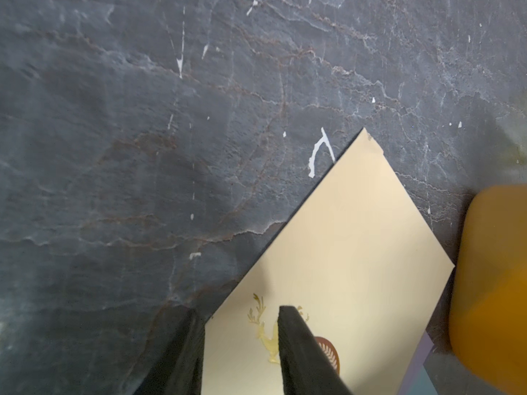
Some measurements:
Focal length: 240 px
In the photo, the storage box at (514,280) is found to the right of the gripper.
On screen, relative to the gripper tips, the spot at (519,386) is lower.
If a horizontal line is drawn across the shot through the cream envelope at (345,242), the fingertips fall below it.
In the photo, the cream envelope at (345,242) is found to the right of the gripper.
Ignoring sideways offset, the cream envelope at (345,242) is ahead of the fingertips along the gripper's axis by 45 millimeters.
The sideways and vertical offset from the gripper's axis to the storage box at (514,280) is 168 millimeters right and 27 millimeters down.
